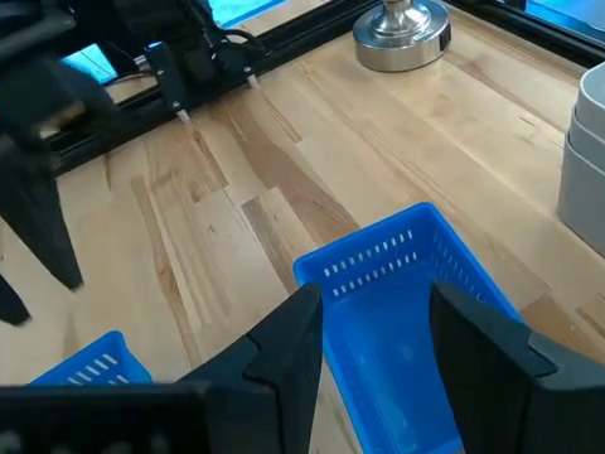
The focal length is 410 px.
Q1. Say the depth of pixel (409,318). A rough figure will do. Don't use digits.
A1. thirty-two centimetres

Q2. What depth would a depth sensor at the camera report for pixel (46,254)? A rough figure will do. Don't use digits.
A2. twenty-three centimetres

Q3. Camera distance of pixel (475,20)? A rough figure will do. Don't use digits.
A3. fifty-five centimetres

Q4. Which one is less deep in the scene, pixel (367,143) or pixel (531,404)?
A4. pixel (531,404)

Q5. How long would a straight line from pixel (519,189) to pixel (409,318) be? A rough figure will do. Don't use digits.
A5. sixteen centimetres

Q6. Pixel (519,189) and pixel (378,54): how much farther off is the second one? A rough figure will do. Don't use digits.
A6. sixteen centimetres

